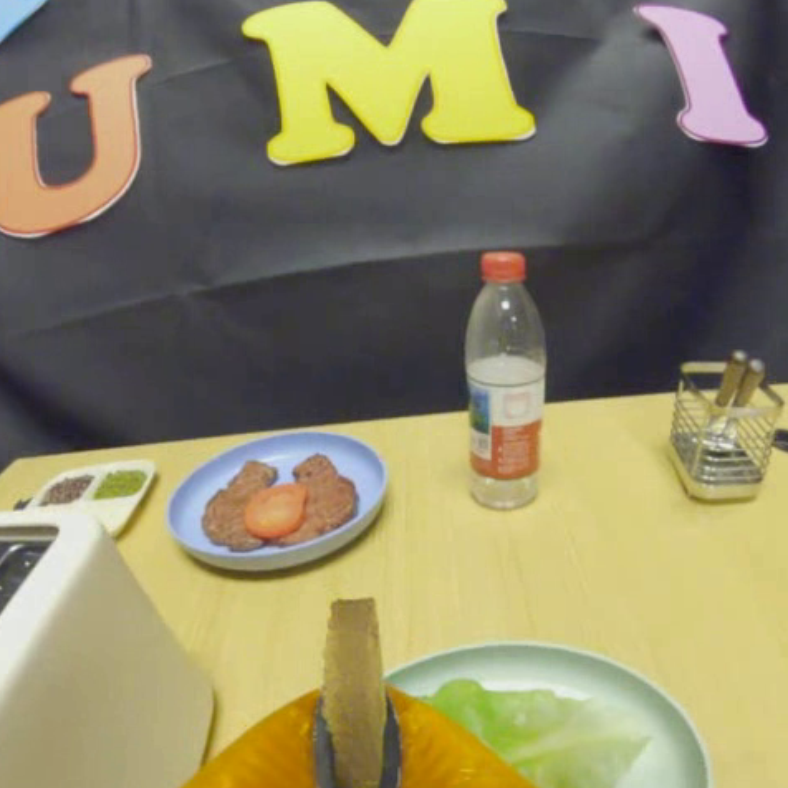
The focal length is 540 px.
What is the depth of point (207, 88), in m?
0.543
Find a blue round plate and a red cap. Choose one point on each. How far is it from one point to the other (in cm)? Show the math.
Blue round plate: pixel (290, 446), depth ≈ 57.0 cm
Red cap: pixel (504, 269), depth ≈ 36.2 cm
Offset across the image ≈ 23.4 cm
Depth offset = 57.0 − 36.2 = 20.8 cm
Straight-line distance = √(offset across the image² + depth offset²) = √(23.4² + 20.8²) = 31.3 cm
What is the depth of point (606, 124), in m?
0.542
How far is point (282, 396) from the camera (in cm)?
76.3
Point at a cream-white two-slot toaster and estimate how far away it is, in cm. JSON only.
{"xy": [2, 711], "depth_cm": 12.1}
